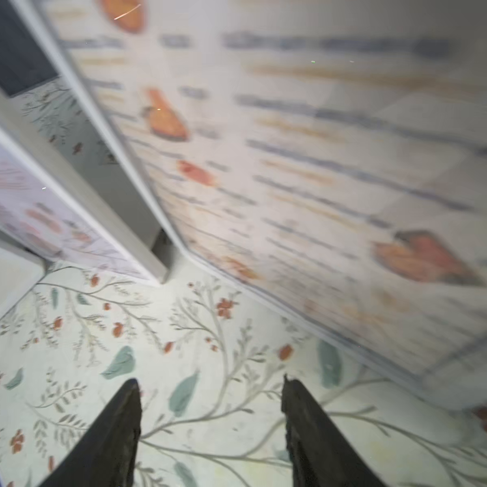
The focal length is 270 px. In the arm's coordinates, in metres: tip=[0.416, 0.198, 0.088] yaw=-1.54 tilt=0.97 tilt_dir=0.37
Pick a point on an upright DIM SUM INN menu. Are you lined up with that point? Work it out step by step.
Upright DIM SUM INN menu: pixel (344, 169)
Spot straight below the gripper: (275, 387)
Error right in the picture ≈ 0.051 m
Error up in the picture ≈ 0.051 m
Picture right, in the arm's axes = (cos(yaw), sin(yaw)) = (cos(-1.54), sin(-1.54)) = (0.031, -1.000)
Picture up, in the arm's axes = (-sin(yaw), cos(yaw)) = (1.000, 0.031)
Move = error right × picture right + error up × picture up = 0.051 × (0.031, -1.000) + 0.051 × (1.000, 0.031) = (0.053, -0.049) m
Goal = tip + move = (0.416, 0.198) + (0.053, -0.049) = (0.469, 0.149) m
Distance to move = √(0.053² + (-0.049)²) = 0.072 m
Lined up (within 0.02 m)? 0.072 ≥ 0.02, so no
